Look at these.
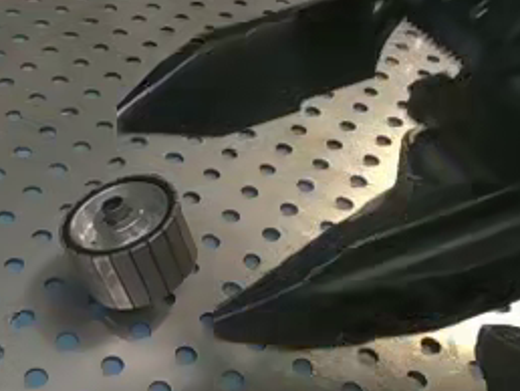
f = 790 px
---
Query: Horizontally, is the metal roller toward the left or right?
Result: Left
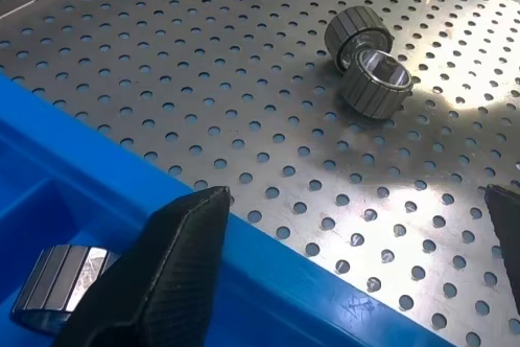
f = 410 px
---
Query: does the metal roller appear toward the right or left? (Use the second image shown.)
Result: Right
